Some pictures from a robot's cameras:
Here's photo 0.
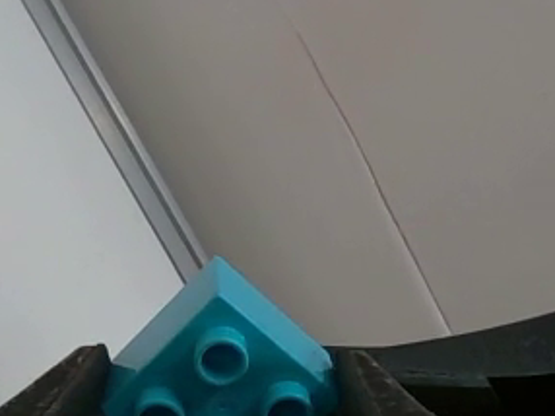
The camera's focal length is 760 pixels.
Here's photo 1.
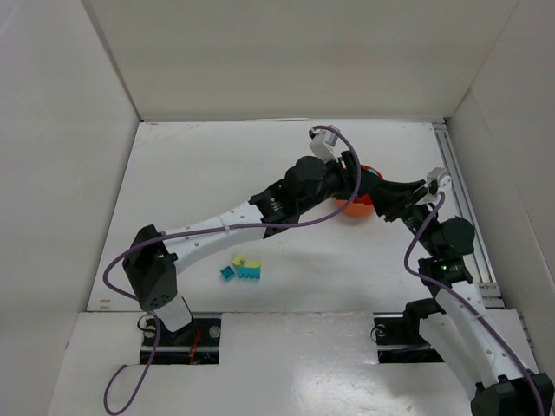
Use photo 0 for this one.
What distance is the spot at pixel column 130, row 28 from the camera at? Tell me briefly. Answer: About 666 millimetres from the camera.
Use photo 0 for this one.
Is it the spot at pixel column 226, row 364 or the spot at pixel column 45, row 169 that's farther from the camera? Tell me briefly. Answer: The more distant is the spot at pixel column 45, row 169.
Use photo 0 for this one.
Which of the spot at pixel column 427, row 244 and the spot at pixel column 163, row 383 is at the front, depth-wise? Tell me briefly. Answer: It looks like the spot at pixel column 163, row 383 is nearer.
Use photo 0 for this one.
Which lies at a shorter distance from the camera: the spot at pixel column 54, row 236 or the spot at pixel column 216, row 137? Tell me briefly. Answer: Pretty sure it's the spot at pixel column 54, row 236.
